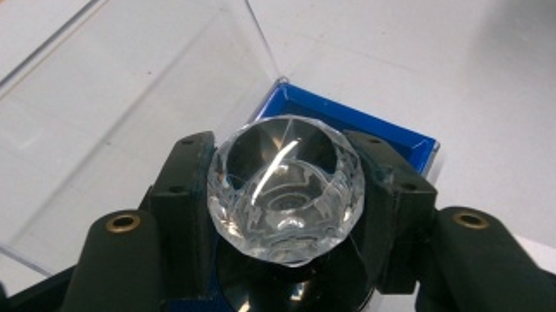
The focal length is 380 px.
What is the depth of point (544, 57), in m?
0.213
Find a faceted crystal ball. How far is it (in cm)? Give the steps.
Position in the image: (285, 173)
Edges: (209, 173), (361, 205)
Size in the image = √((361 - 209)² + (205 - 173)²) = 155 px
Real size ≈ 4.0 cm
Distance = focal length × real size / size in the image = 380 × 4.0 / 155 = 9.8 cm
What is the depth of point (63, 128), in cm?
21.3
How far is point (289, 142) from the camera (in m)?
0.105
